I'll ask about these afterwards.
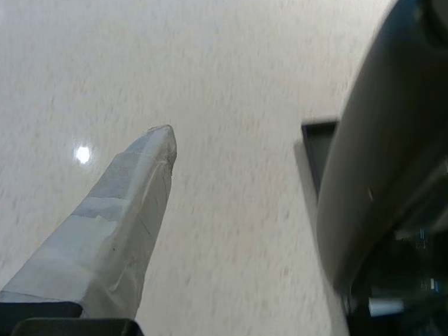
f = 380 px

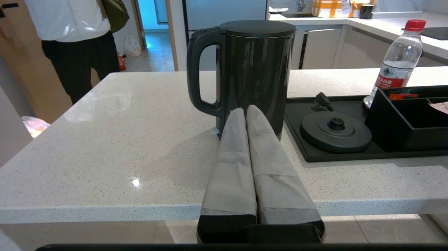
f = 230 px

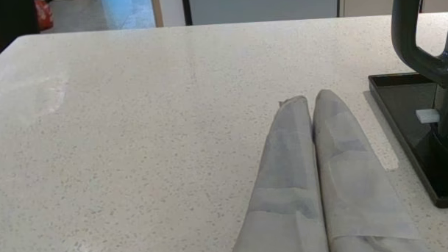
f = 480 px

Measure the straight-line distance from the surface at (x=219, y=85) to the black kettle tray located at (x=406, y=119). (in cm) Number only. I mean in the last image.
25.4

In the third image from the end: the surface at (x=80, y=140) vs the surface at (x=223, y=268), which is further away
surface at (x=80, y=140)

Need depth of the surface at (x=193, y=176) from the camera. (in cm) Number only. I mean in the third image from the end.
33.8

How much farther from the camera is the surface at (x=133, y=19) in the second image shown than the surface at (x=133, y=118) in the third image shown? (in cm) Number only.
394.9

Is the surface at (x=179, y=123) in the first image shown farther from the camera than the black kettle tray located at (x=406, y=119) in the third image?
No

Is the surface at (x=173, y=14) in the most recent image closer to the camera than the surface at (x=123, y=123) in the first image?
No

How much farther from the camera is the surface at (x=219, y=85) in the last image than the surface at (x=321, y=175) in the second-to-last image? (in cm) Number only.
25.7

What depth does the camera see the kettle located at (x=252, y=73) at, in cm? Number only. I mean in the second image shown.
36.9

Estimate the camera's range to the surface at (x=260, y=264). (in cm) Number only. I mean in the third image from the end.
28.5

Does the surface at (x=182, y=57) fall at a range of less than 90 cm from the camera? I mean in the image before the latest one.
No

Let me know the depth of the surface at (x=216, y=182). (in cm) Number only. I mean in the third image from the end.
33.1

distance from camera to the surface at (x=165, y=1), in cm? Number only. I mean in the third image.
218.2

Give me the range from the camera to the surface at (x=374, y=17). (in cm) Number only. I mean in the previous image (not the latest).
193.6

